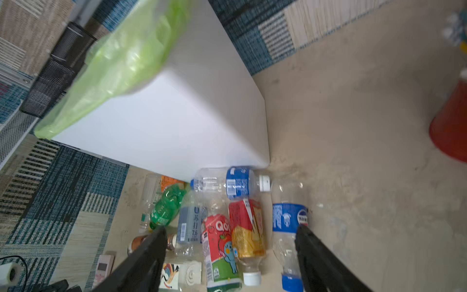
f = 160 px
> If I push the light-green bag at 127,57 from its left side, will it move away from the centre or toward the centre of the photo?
Toward the centre
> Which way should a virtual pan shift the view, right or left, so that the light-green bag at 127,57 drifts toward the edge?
Right
